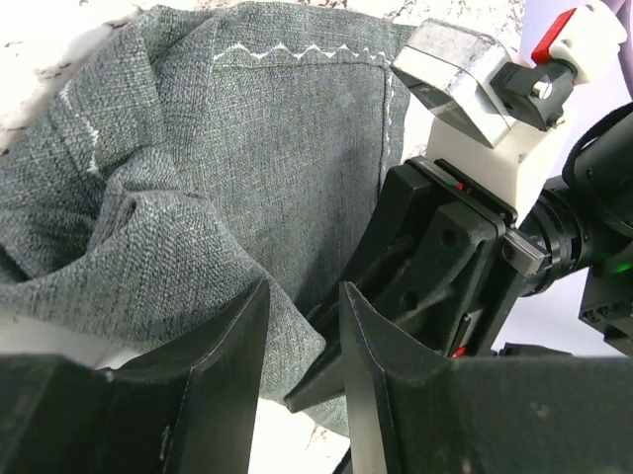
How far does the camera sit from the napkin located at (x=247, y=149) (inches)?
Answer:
Around 6.4 inches.
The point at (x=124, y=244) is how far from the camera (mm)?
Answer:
99 millimetres or so.
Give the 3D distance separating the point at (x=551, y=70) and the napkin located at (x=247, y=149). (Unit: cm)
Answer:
I get 11.3 centimetres.
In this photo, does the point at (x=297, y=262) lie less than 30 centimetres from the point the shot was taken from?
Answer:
Yes
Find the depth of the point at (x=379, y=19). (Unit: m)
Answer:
Around 0.224 metres.
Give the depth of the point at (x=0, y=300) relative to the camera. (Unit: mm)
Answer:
It's 89 millimetres away.
